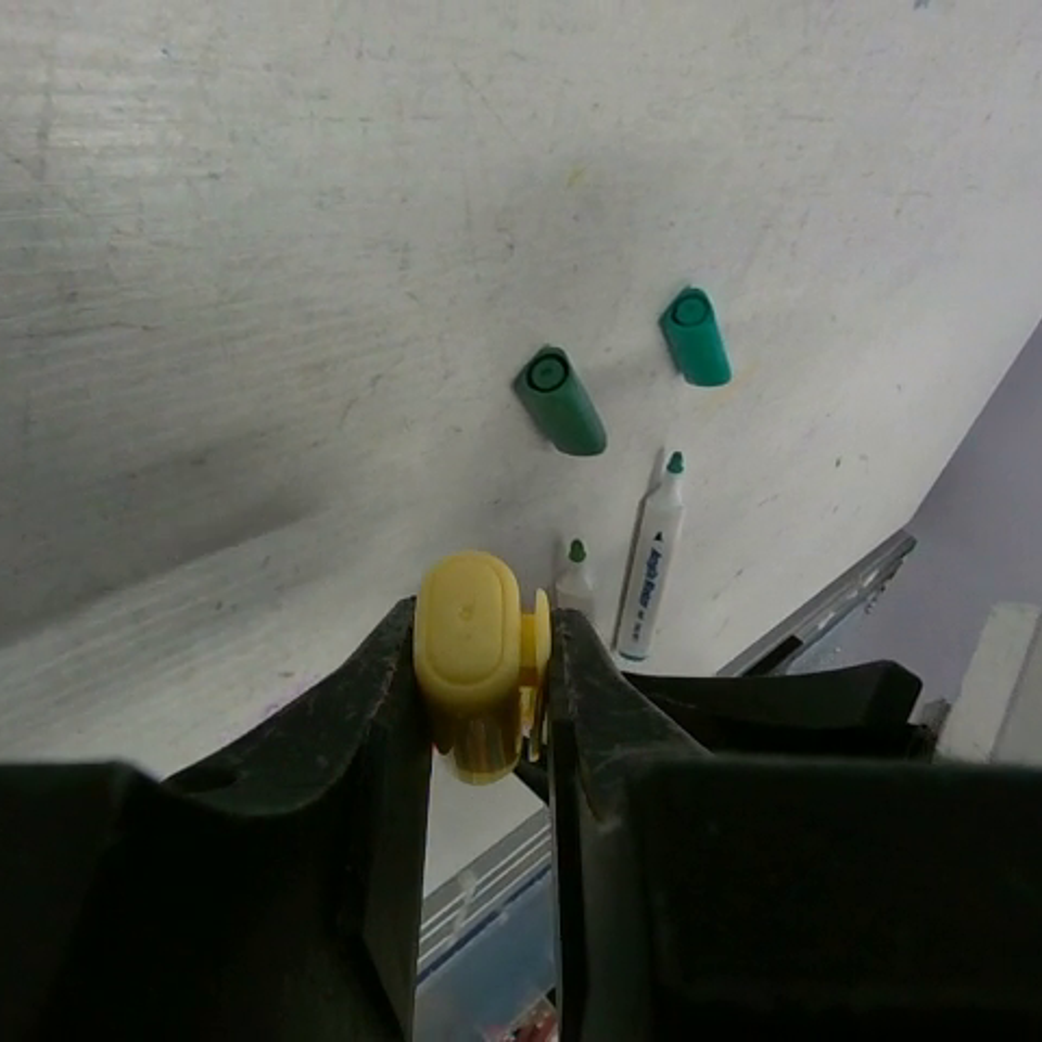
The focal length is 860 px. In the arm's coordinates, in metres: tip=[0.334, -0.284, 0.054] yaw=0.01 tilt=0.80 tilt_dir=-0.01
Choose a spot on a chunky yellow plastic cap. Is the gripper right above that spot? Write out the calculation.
Chunky yellow plastic cap: pixel (483, 652)
Going straight down, the gripper lands at: (358, 506)
Offset right in the image ≈ -0.012 m, ignoring height (the point only appears right of the landing spot because of the viewpoint)
Offset up in the image ≈ 0.019 m, ignoring height (the point only appears below the landing spot because of the viewpoint)
Image right, in the arm's axes = (cos(yaw), sin(yaw)) = (cos(0.01), sin(0.01)) = (1.000, 0.010)
Image up, in the arm's axes = (-sin(yaw), cos(yaw)) = (-0.010, 1.000)
Move = offset right × image right + offset up × image up = -0.012 × (1.000, 0.010) + 0.019 × (-0.010, 1.000) = (-0.012, 0.019) m
New position = tip + move = (0.334, -0.284) + (-0.012, 0.019) = (0.322, -0.265) m
Distance to move = √((-0.012)² + 0.019²) = 0.022 m
Lined up (within 0.02 m)? 0.022 ≥ 0.02, so no
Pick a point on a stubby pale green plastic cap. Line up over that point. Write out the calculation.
Stubby pale green plastic cap: pixel (689, 326)
Going straight down, the gripper lands at: (358, 506)
Offset right in the image ≈ 0.092 m
Offset up in the image ≈ -0.003 m
Image right, in the arm's axes = (cos(yaw), sin(yaw)) = (cos(0.01), sin(0.01)) = (1.000, 0.010)
Image up, in the arm's axes = (-sin(yaw), cos(yaw)) = (-0.010, 1.000)
Move = offset right × image right + offset up × image up = 0.092 × (1.000, 0.010) + (-0.003) × (-0.010, 1.000) = (0.092, -0.002) m
New position = tip + move = (0.334, -0.284) + (0.092, -0.002) = (0.426, -0.286) m
Distance to move = √(0.092² + (-0.002)²) = 0.092 m
Already lined up (within 0.02 m)? 0.092 ≥ 0.02, so no
